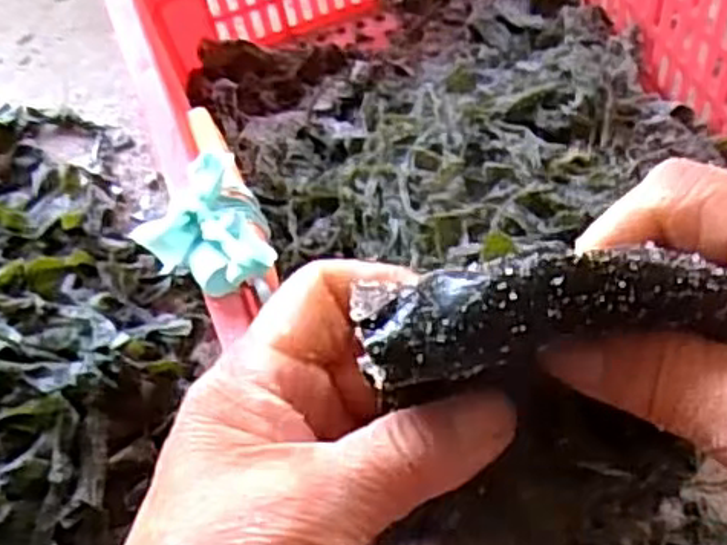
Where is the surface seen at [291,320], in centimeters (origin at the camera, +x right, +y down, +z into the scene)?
(-1.7, 1.2, 22.6)

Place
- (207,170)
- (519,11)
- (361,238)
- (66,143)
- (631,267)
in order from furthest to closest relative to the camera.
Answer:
(66,143) > (519,11) > (361,238) > (207,170) > (631,267)

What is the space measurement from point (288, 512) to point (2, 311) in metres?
0.557

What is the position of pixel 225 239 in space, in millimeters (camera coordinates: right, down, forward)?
(-61, -15, 412)

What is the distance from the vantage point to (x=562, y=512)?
60.2 centimetres

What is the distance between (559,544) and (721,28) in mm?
345

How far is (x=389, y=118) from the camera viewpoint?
2.001 ft

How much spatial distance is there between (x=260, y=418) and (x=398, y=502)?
0.125 ft

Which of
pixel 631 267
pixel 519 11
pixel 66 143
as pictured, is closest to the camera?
pixel 631 267

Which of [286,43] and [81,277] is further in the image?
[286,43]

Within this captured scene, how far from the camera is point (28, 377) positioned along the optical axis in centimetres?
64.4

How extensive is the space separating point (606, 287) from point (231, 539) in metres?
0.093

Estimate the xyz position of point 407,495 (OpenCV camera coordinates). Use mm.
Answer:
(10, 49, 200)

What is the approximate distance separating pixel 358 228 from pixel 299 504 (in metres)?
0.368

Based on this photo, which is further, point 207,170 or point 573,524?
point 573,524

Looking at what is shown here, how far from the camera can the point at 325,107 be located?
0.665 metres

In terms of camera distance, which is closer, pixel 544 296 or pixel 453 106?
pixel 544 296

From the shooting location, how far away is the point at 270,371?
0.219 metres

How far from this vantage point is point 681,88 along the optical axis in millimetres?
626

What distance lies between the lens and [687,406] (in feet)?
0.618

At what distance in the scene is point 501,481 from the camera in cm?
62.2

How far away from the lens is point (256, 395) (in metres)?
0.216
